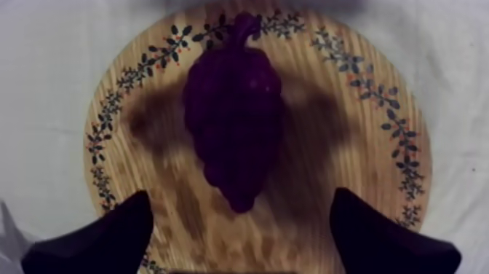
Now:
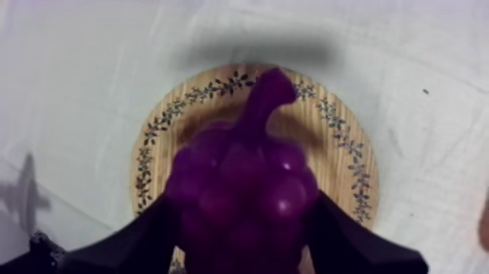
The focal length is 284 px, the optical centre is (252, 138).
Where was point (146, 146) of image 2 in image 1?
[96, 164]
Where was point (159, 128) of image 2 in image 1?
[102, 138]
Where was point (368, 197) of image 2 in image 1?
[418, 164]
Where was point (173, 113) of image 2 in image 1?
[111, 112]
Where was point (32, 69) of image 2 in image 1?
out of view
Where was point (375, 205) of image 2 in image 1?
[428, 173]
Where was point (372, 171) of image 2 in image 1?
[418, 126]
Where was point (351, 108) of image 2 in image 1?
[366, 36]
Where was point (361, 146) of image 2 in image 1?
[395, 91]
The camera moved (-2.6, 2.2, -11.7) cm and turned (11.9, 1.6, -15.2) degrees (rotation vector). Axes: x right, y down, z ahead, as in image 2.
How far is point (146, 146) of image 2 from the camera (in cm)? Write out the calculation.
Match in image 1: (96, 164)
Lens distortion: too large to triangulate
Estimated depth ≈ 34.3 cm
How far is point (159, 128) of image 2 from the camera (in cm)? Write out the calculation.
Match in image 1: (102, 138)
Lens distortion: too large to triangulate
Estimated depth ≈ 33.8 cm
